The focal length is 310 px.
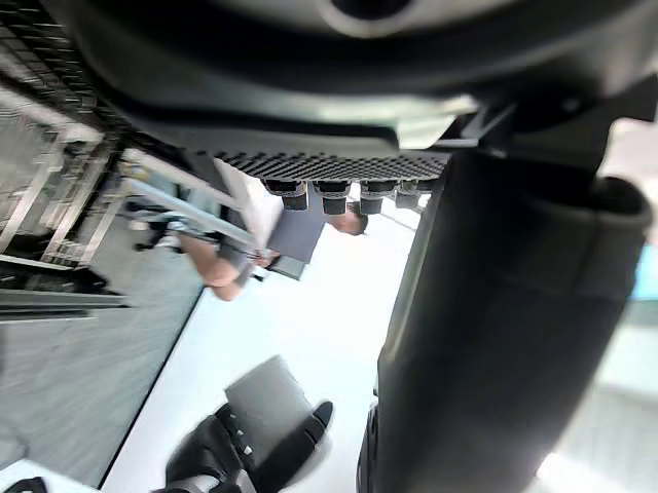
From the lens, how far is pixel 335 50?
4.0 cm

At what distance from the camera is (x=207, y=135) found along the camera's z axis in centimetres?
5.3

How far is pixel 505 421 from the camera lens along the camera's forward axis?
55 millimetres

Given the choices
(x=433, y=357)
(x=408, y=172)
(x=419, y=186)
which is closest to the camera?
(x=433, y=357)

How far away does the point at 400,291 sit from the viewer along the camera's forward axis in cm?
7.3

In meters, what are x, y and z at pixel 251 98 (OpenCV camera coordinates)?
(-0.013, -0.024, 0.045)

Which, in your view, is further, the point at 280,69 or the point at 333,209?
the point at 333,209

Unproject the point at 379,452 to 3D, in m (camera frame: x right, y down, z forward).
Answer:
(0.009, 0.045, 0.072)

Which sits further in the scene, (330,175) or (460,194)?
(330,175)

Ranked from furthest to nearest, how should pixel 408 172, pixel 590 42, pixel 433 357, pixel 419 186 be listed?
1. pixel 419 186
2. pixel 408 172
3. pixel 433 357
4. pixel 590 42

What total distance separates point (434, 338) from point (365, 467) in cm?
6.2

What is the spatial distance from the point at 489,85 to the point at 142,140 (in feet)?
2.089

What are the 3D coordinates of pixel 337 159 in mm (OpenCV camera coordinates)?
(-1, -22, 65)

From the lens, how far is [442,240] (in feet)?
0.179

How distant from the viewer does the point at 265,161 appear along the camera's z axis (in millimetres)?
67

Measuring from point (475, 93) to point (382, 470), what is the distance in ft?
0.261

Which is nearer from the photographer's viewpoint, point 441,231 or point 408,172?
point 441,231

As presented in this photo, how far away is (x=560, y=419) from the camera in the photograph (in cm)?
5.4

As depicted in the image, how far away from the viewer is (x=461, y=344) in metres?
0.053

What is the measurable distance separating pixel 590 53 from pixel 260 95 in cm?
4.4

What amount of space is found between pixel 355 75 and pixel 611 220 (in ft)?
0.133

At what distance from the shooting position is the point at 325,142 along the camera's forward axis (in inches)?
2.06

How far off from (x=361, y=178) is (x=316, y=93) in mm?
50
